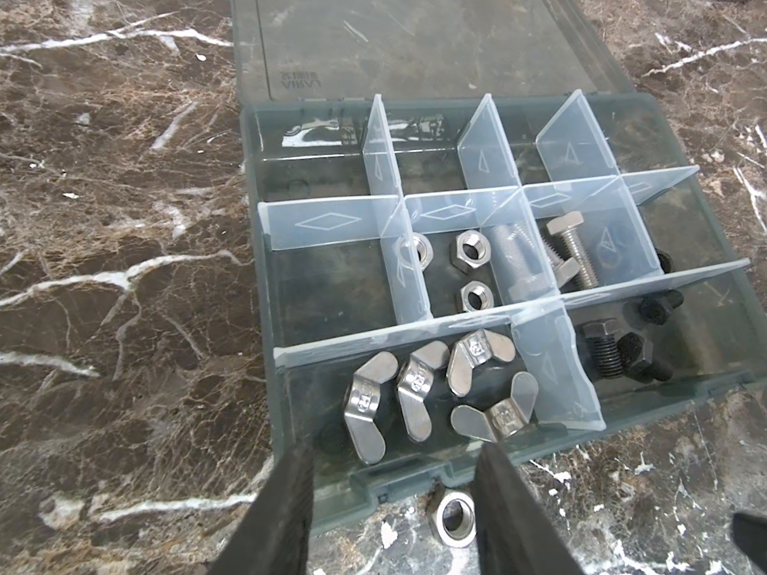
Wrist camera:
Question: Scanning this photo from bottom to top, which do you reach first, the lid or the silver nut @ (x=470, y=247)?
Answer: the silver nut

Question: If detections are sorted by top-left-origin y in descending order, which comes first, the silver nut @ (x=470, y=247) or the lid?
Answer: the silver nut

